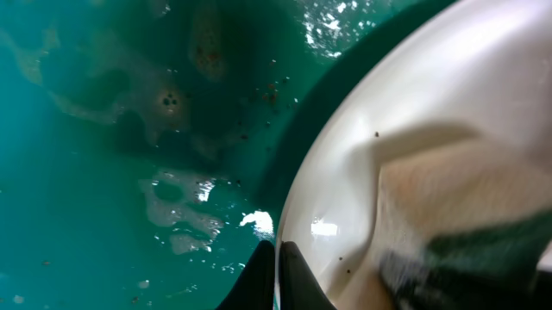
The camera sees the point at [194, 280] at a depth of 12 centimeters.
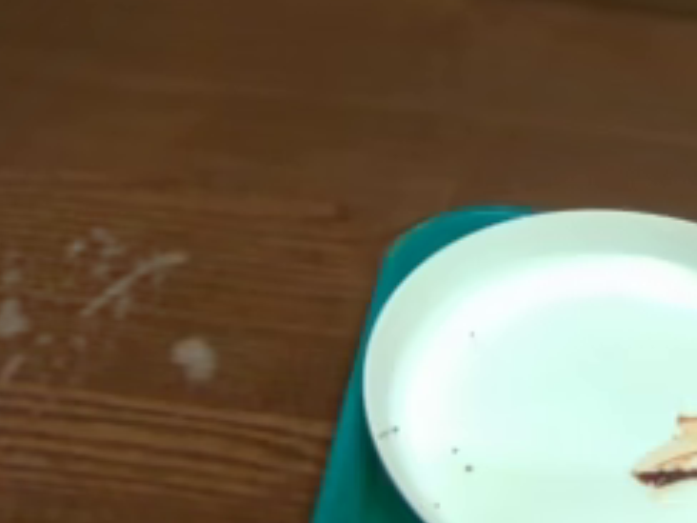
The camera sees the point at [138, 172] at a depth of 42 centimeters.
